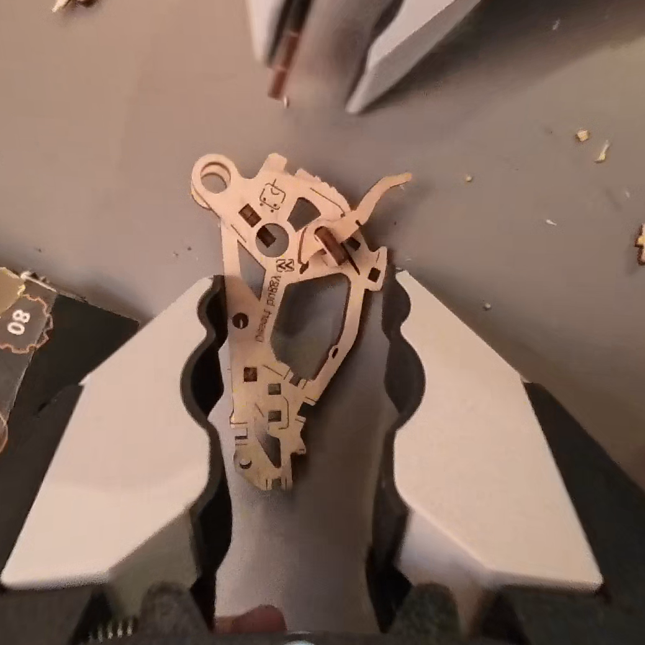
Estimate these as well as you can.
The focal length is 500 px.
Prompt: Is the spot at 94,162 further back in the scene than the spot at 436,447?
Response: yes

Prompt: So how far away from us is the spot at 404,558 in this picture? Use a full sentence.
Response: The distance from the camera to the spot at 404,558 comes out to 2.8 in.

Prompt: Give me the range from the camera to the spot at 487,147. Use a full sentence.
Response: In this image, the depth of the spot at 487,147 is roughly 6.1 in.

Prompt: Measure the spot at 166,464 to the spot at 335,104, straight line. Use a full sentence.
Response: The direct distance between the spot at 166,464 and the spot at 335,104 works out to 5.1 in.

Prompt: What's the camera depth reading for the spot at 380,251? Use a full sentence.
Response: Measured from the camera, the spot at 380,251 is 6.0 in away.

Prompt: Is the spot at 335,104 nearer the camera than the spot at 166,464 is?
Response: no

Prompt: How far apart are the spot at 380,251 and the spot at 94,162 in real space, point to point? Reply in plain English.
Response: Straight-line distance, the spot at 380,251 to the spot at 94,162: 4.1 in.

